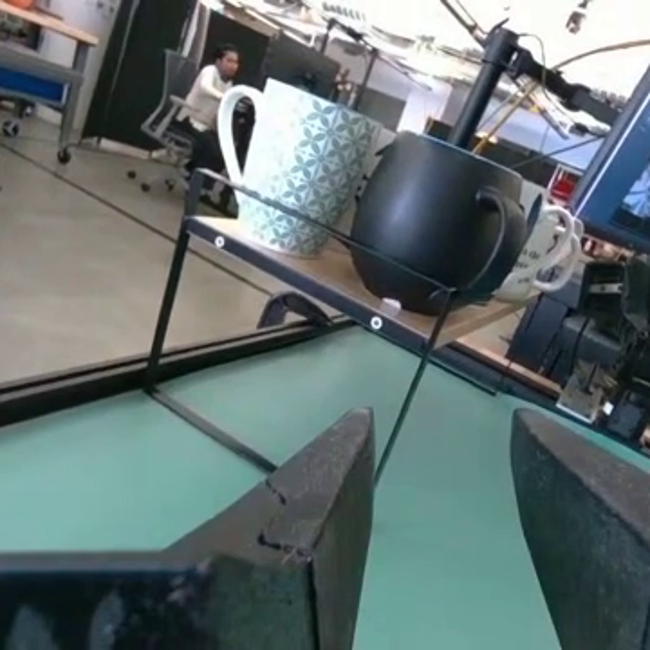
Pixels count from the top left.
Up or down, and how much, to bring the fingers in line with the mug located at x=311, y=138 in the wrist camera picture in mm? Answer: Up: 44 millimetres.
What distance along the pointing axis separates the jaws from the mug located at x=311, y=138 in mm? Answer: 296 millimetres.
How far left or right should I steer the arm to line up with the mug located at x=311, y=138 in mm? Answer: Left: 62 millimetres.
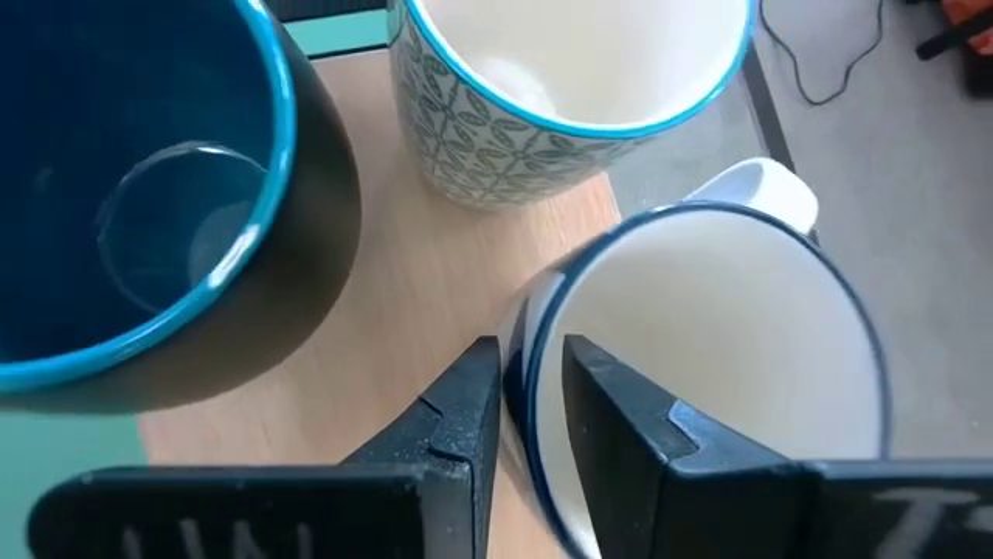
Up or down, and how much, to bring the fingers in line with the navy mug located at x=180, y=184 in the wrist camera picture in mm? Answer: Up: 28 millimetres.
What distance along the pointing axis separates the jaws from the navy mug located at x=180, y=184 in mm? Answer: 69 millimetres.
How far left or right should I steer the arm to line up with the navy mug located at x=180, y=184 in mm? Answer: Left: 115 millimetres.
